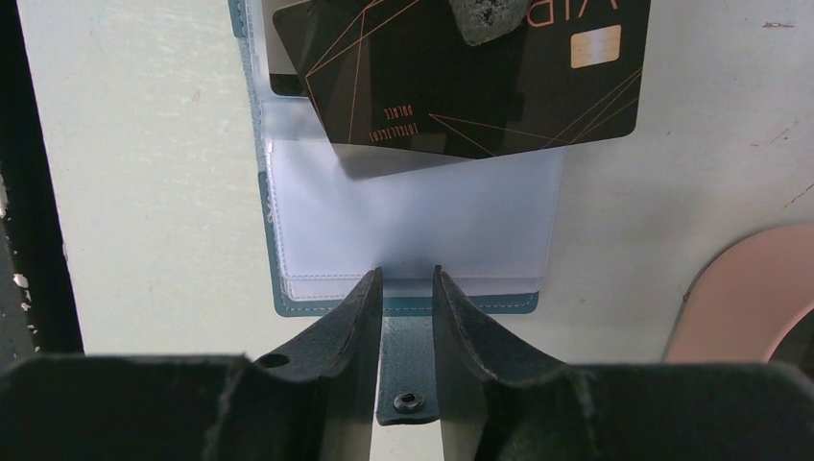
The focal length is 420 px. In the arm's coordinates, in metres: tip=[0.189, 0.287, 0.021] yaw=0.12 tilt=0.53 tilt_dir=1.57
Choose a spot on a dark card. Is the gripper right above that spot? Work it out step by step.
Dark card: at (411, 90)
Going straight down, the gripper lands at: (405, 274)
Offset right in the picture: about 0.000 m
Offset up in the picture: about 0.064 m
Picture right, in the arm's axes = (cos(yaw), sin(yaw)) = (cos(0.12), sin(0.12)) = (0.993, 0.120)
Picture up, in the arm's axes = (-sin(yaw), cos(yaw)) = (-0.120, 0.993)
Move = offset right * picture right + offset up * picture up = 0.000 * (0.993, 0.120) + 0.064 * (-0.120, 0.993) = (-0.008, 0.064) m
Goal = tip + move = (0.189, 0.287) + (-0.008, 0.064) = (0.181, 0.351) m
Length of the move = sqrt((-0.008)^2 + 0.064^2) = 0.064 m
Lined up (within 0.02 m)? 0.064 >= 0.02, so no
